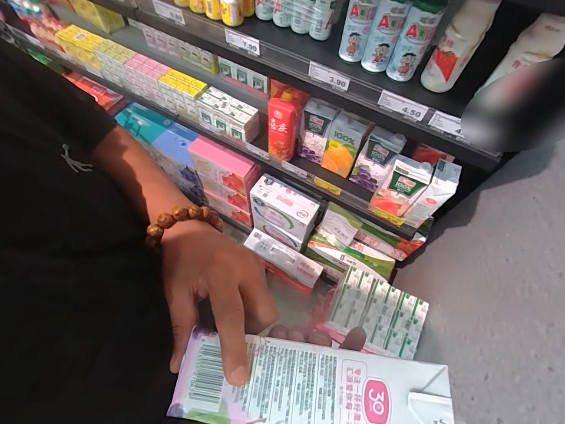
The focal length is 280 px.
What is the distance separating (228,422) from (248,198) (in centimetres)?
96.5

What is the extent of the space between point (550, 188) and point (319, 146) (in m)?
0.542

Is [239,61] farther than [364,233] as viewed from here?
No

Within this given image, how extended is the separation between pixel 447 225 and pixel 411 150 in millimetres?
456

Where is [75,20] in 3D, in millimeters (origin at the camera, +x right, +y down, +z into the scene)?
(-810, -751, 1089)

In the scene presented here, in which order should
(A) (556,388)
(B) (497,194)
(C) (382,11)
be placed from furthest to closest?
(B) (497,194) → (C) (382,11) → (A) (556,388)

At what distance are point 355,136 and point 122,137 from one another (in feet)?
1.881

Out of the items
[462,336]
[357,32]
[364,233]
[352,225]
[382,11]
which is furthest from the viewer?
[364,233]

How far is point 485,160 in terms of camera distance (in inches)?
20.30

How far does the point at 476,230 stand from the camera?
0.858 m

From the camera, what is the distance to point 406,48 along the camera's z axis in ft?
1.731

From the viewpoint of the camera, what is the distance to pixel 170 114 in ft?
3.285

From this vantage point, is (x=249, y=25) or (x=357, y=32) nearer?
(x=357, y=32)

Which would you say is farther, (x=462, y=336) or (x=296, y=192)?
(x=296, y=192)

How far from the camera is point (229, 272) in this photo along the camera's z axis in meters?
0.222

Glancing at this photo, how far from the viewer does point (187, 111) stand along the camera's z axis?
94.2 centimetres

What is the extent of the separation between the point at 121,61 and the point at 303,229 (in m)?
0.849

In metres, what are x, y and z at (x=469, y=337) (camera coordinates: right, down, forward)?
(0.402, 0.271, 0.598)

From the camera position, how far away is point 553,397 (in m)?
0.373

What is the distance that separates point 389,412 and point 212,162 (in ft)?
3.229

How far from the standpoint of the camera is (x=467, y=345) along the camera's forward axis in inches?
23.40

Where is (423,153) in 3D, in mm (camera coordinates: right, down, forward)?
(369, -154, 729)

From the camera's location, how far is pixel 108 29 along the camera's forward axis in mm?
1025
